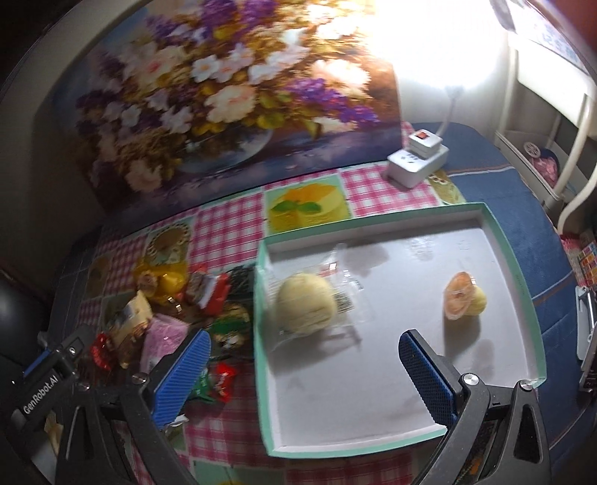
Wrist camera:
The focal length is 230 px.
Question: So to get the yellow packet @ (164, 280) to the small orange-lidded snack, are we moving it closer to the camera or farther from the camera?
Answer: closer

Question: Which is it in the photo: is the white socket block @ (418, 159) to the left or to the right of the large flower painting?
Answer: right

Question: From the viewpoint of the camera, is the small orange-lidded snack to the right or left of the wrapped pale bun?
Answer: right

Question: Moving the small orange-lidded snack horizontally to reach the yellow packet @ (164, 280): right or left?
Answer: left

